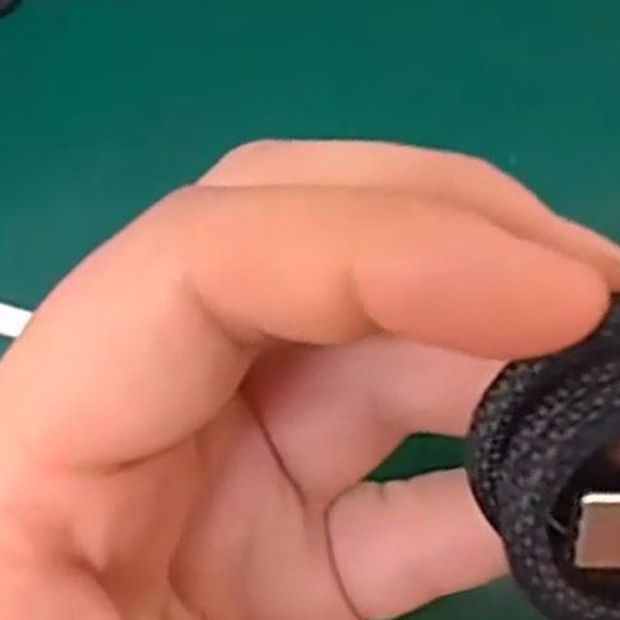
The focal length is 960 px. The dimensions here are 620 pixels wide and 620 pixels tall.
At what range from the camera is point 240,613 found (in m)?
0.126

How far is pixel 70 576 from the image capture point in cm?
9.5

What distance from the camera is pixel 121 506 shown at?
3.82 inches

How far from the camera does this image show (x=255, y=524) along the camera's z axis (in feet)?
0.397

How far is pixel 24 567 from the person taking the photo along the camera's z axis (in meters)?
0.092

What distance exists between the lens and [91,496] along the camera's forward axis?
0.094m

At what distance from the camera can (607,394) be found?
0.089 metres

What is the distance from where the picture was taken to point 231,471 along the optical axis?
0.118 m

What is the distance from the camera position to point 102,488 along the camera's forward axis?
3.72 inches
